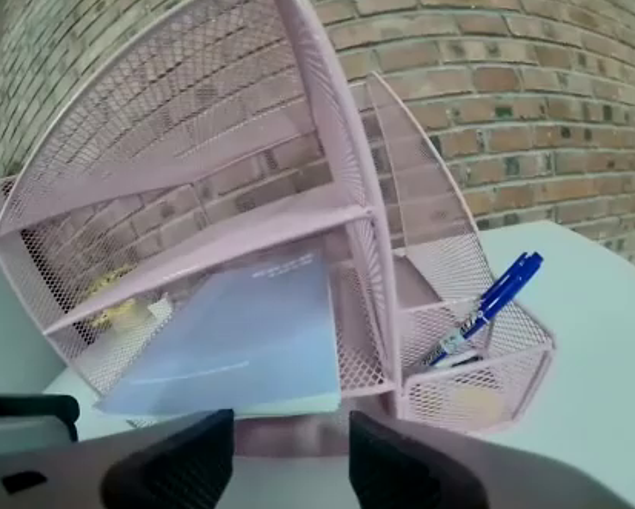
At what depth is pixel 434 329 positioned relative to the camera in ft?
0.490

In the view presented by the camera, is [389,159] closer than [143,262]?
Yes

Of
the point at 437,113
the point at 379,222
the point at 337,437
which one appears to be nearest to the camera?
the point at 379,222

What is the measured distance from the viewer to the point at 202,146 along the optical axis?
1.378ft

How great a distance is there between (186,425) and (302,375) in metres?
0.066

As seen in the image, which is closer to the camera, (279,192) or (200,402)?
(200,402)

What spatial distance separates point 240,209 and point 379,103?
12.22 inches

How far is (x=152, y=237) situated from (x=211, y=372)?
0.523m

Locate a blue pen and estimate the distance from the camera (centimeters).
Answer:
[495,300], 12.6 centimeters

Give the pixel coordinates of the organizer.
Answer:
(209, 165)

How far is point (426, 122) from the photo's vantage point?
0.391m

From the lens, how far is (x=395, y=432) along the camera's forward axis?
61 mm

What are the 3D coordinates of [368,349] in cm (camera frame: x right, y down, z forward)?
(2.9, 5.2, 12.1)

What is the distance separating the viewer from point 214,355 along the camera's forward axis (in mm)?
120

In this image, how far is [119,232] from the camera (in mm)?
488

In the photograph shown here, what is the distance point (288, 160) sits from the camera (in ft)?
1.402

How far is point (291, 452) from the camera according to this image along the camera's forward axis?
0.138m

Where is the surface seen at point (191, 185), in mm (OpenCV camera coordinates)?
(-258, -154, 447)

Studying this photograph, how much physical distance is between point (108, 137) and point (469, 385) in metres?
0.745
